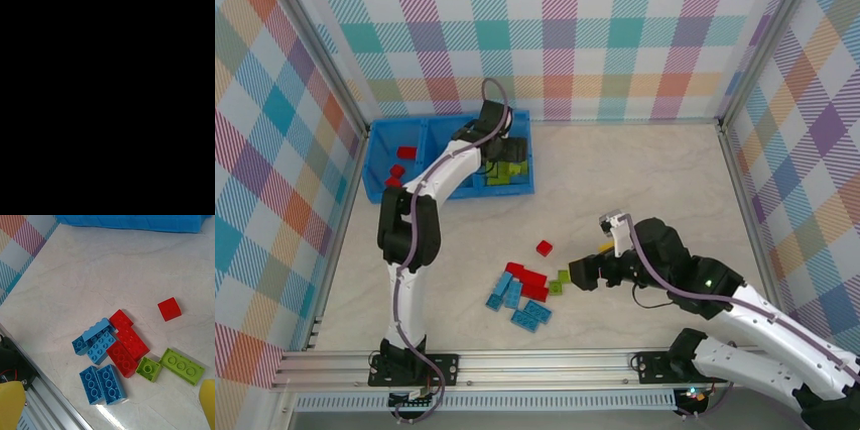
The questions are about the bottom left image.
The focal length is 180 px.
- open gripper how much for the lone red brick near (168,309) in mm? Roughly is fine.
= 33
- The lone red brick near (168,309) or the table near (102,269): which one is farther away from the camera?
= table
